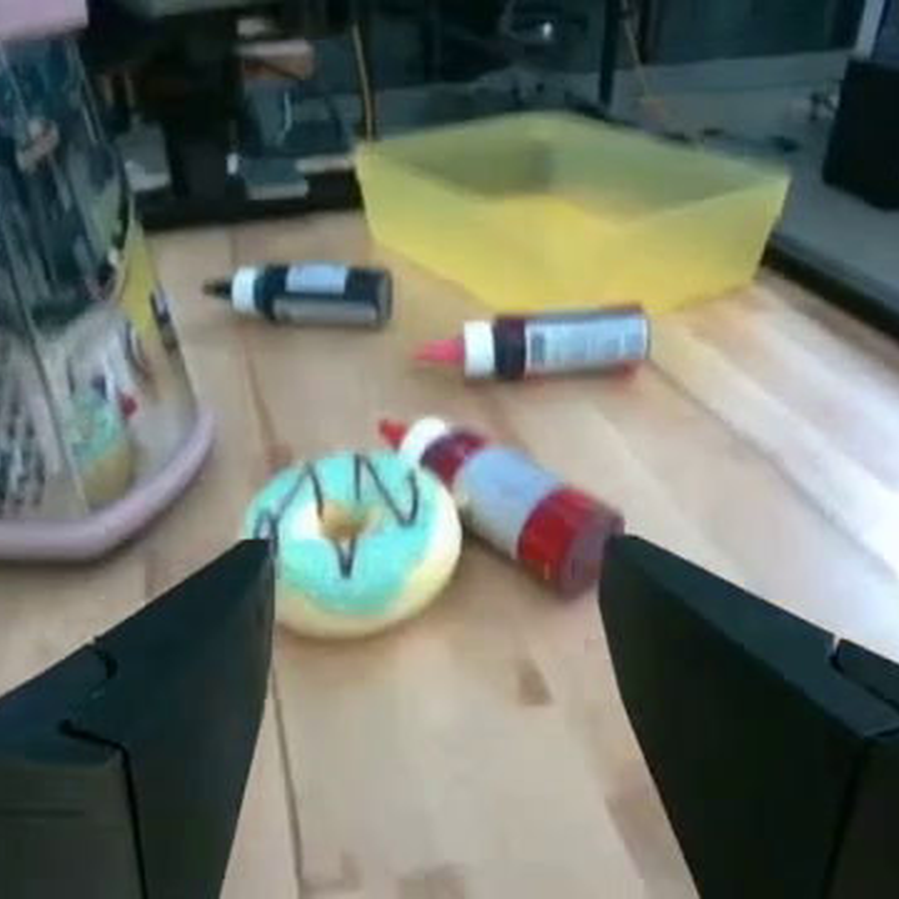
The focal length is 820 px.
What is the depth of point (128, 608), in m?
0.305
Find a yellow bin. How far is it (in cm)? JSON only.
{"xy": [560, 211], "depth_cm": 67.1}
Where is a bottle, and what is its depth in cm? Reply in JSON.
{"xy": [510, 348], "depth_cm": 41.9}
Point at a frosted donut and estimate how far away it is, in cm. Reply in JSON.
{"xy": [353, 513], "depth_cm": 30.9}
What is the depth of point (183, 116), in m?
0.634
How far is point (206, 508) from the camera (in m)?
0.356
